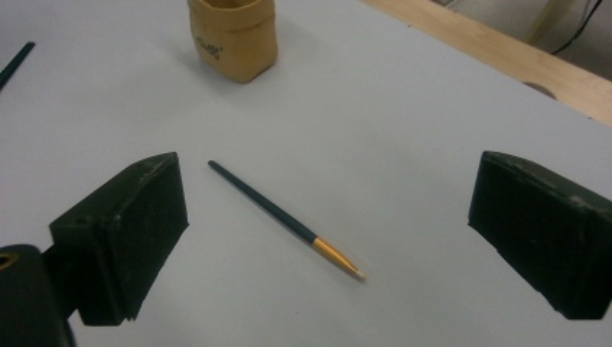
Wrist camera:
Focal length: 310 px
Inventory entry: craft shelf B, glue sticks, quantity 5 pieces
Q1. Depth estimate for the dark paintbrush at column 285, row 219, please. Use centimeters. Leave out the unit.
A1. 23.1

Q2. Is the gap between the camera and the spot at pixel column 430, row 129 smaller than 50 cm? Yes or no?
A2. Yes

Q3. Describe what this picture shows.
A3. A thin dark paintbrush with a gold-coloured ferrule lies on a pale table between two black gripper fingers, with a tan bag-like container behind it and part of another dark stick at the left edge.

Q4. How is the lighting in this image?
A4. The lighting is rather dim and soft, with a slightly grainy look.

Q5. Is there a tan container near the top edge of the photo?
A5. Yes, a tan container that looks like a folded bag is partly visible at the top.

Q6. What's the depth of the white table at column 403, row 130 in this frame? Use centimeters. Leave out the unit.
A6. 28.0

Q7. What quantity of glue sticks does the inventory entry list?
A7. 5 pieces

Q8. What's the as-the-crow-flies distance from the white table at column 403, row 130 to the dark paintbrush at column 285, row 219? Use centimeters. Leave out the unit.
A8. 13.4

